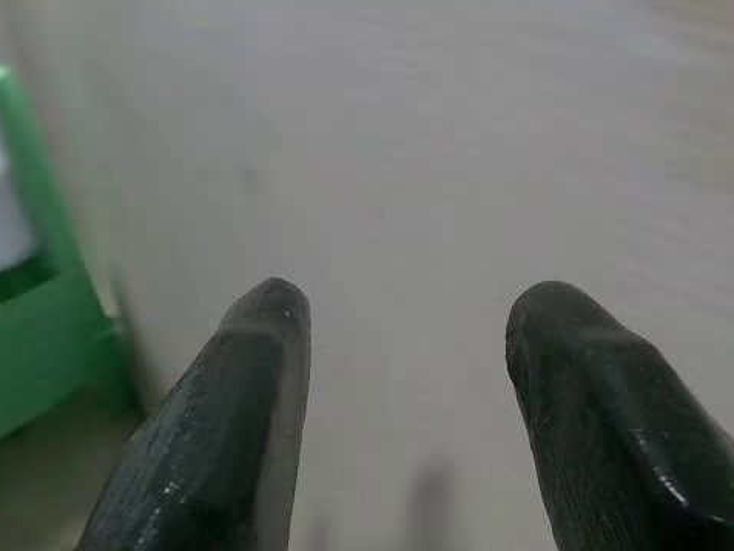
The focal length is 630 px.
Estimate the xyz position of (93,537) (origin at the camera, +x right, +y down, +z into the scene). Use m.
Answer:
(-0.025, 0.024, 0.056)

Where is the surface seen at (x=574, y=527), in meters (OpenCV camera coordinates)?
(0.025, 0.030, 0.075)

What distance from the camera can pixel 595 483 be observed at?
69 millimetres

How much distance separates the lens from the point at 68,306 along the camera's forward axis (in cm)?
87.1

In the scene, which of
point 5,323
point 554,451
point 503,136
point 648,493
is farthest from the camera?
point 5,323

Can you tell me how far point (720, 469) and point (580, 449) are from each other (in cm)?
1.6

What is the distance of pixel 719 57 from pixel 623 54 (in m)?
0.02

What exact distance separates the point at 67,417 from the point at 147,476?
1.04 meters

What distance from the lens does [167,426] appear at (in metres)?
0.06

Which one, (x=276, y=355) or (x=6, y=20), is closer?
(x=276, y=355)

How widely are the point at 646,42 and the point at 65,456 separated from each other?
102.0cm

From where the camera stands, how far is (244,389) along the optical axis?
0.07 meters

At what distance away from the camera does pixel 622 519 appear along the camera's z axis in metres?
0.06

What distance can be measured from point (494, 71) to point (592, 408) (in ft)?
0.37

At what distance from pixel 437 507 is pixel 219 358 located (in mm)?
204

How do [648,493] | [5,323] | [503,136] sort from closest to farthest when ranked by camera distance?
1. [648,493]
2. [503,136]
3. [5,323]

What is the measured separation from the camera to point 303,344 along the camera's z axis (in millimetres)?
86

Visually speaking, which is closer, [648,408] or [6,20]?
[648,408]

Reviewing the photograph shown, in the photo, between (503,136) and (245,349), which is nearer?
(245,349)

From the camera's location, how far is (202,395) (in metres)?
0.07

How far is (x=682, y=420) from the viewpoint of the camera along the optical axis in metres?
0.06

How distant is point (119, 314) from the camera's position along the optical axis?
884 millimetres

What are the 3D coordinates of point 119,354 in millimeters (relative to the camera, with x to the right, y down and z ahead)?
(-358, 113, 898)
